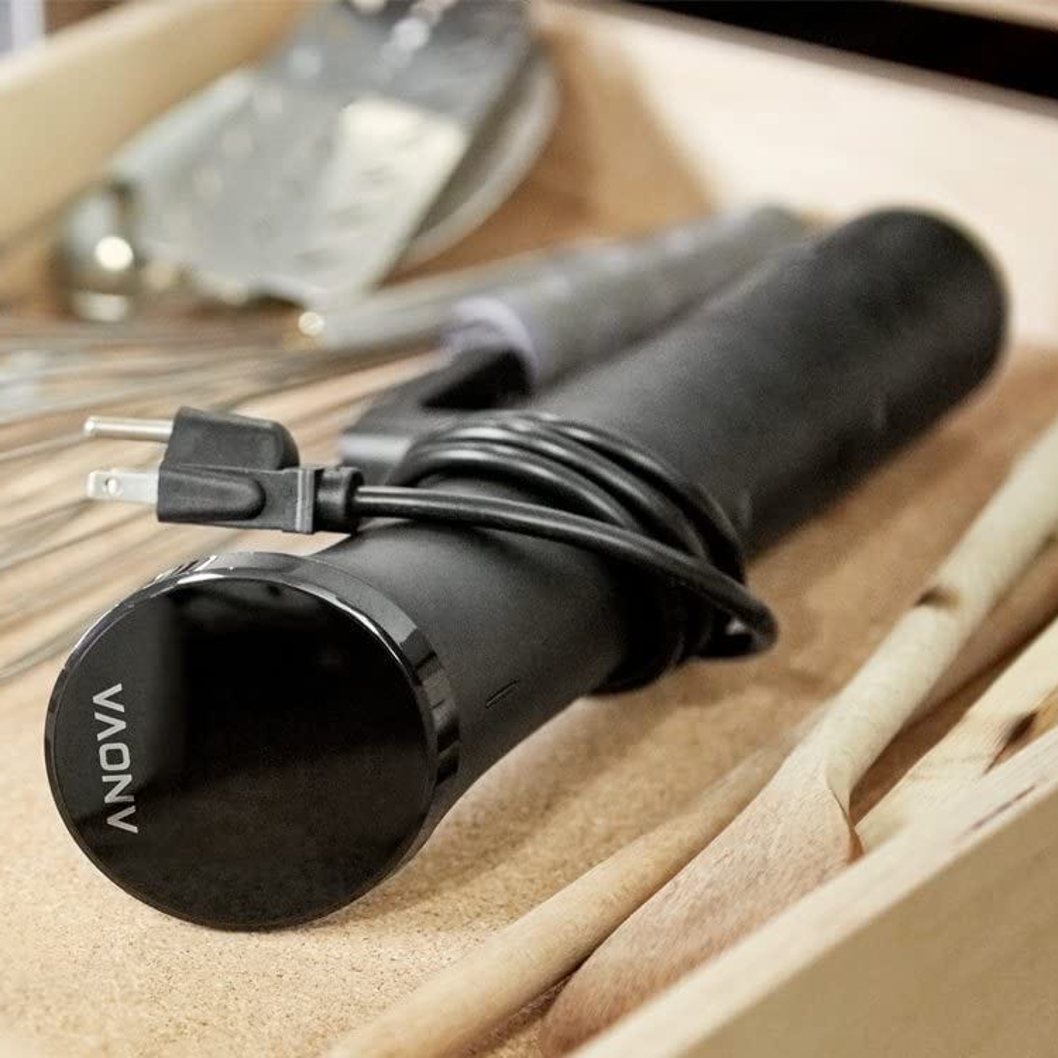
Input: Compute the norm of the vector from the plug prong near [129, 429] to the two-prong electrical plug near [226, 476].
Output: Approximately 0.022m
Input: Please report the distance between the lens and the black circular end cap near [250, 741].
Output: Approximately 0.482m
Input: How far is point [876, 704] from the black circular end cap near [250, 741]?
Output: Approximately 0.128m
